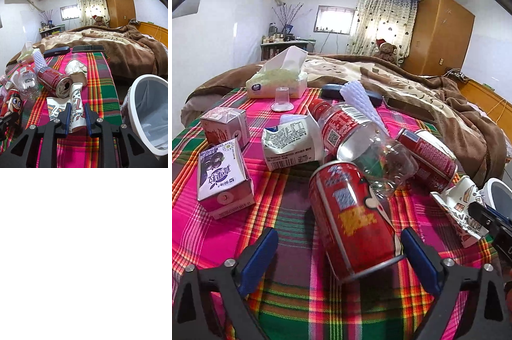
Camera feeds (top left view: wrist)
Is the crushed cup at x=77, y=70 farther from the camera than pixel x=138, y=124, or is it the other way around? the crushed cup at x=77, y=70
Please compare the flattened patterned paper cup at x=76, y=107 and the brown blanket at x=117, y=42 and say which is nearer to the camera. the flattened patterned paper cup
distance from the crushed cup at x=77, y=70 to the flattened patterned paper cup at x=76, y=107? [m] 0.095 m
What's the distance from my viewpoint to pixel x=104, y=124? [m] 0.069 m
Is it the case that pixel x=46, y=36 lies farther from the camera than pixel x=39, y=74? yep
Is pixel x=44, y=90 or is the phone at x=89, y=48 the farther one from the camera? the phone at x=89, y=48
